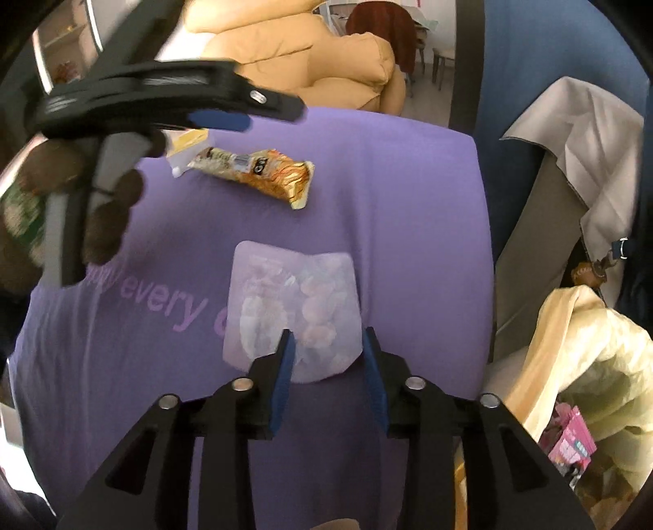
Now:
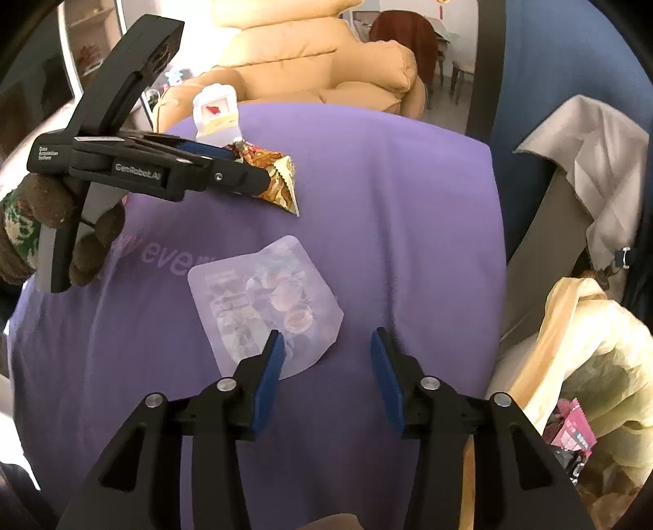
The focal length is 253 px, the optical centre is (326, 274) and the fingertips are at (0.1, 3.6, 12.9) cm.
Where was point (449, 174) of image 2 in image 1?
[432, 176]
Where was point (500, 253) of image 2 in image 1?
[487, 253]
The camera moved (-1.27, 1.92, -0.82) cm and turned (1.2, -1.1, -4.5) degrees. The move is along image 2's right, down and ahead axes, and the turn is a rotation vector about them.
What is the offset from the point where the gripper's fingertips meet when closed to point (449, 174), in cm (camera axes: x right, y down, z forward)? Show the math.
Match in image 1: (432, 176)
Lens distortion: too large to triangulate
Depth ≈ 20.5 cm
Right of the camera ≈ 11.7 cm
Down from the camera ≈ -9.4 cm
Offset = (right, down, depth) - fingertips = (11.7, -9.4, 20.5) - (0.1, 3.6, 12.9) = (11.6, -13.0, 7.6) cm
Would the fingertips close on that exact spot? no
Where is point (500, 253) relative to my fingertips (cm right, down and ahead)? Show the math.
Match in image 1: (487, 253)
Lens distortion: too large to triangulate
Depth ≈ 15.2 cm
Right of the camera ≈ 12.6 cm
Down from the camera ≈ -1.5 cm
Offset = (right, down, depth) - fingertips = (12.6, -1.5, 15.2) - (0.1, 3.6, 12.9) = (12.5, -5.1, 2.3) cm
Would the fingertips close on that exact spot? no
